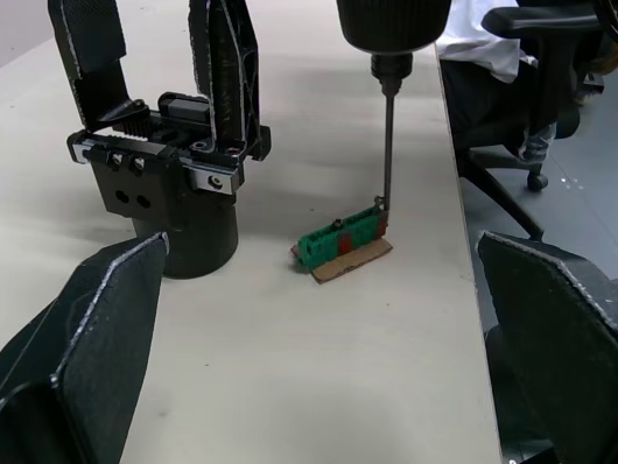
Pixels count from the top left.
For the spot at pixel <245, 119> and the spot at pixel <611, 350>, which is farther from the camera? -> The spot at pixel <245, 119> is more distant.
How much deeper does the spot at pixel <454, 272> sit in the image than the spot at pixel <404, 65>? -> Something like 1.7 inches.
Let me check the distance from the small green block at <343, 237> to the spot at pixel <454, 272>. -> Just about 2.1 inches.
